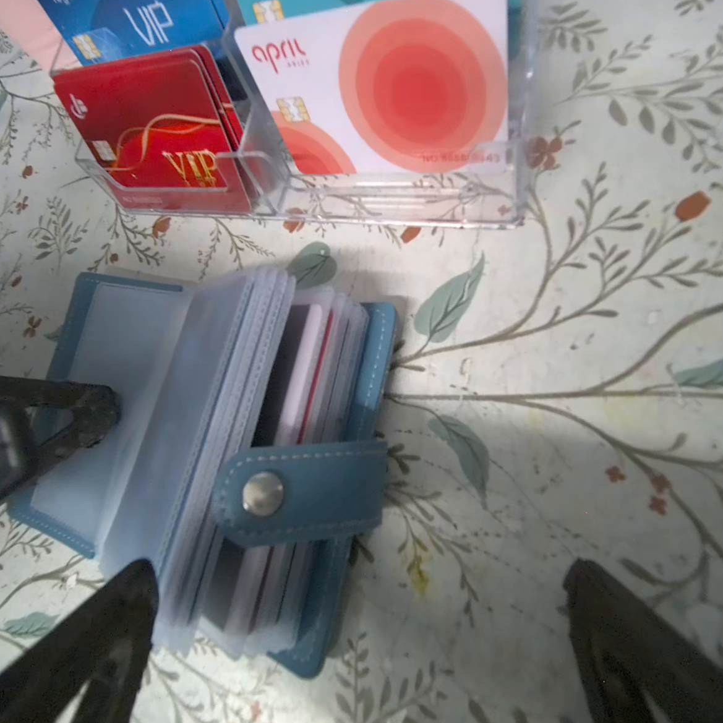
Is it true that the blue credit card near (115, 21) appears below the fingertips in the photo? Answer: No.
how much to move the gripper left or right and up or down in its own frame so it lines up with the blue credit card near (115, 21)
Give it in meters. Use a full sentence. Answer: In the end effector's frame, pointing the fingers straight at the blue credit card near (115, 21) calls for a shift of 0.095 meters to the left and 0.121 meters up.
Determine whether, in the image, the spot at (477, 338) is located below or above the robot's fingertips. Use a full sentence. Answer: The spot at (477, 338) appears above the robot's fingertips in the image.
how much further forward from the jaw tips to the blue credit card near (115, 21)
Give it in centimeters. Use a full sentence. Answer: Along the tool axis, the blue credit card near (115, 21) sits beyond the tool tip by 14.0 centimeters.
